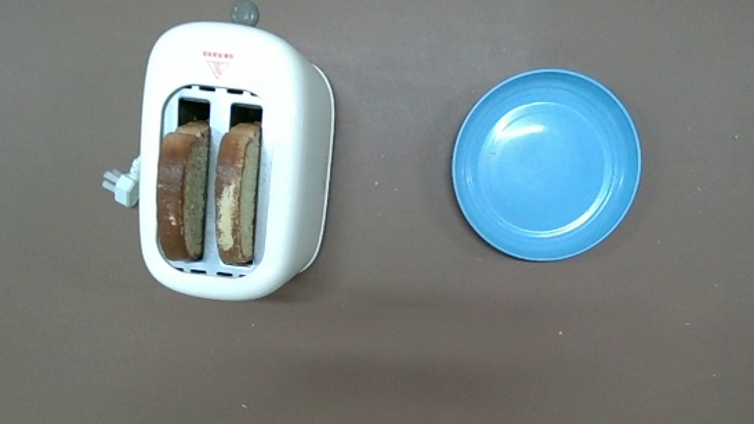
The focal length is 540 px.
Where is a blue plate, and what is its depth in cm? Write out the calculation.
Location: (547, 149)
Opposite edges: (478, 233), (614, 97)
Apparent size = √((614 - 478)² + (233 - 97)²) = 192 px
Physical size ≈ 19.6 cm
Distance from the camera = focal length × physical size / apparent size = 540 × 19.6 / 192 = 55.1 cm
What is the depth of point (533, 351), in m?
0.618
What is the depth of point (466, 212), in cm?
56.6
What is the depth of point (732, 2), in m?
0.551
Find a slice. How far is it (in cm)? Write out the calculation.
Location: (182, 173)
Opposite edges: (177, 260), (185, 125)
Apparent size = √((185 - 177)² + (260 - 125)²) = 135 px
Physical size ≈ 10.2 cm
Distance from the camera = focal length × physical size / apparent size = 540 × 10.2 / 135 = 40.8 cm
